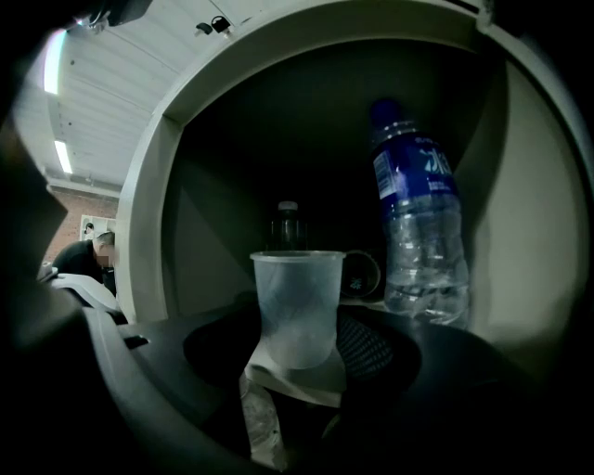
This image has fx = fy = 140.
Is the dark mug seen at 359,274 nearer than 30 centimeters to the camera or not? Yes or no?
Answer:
yes
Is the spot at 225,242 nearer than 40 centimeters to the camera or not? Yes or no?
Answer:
yes
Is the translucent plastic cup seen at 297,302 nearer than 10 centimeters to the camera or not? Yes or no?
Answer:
yes
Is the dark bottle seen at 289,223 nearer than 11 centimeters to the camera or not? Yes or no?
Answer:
no
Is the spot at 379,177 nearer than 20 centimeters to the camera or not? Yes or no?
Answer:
yes
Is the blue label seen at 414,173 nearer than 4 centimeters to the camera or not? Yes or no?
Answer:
no
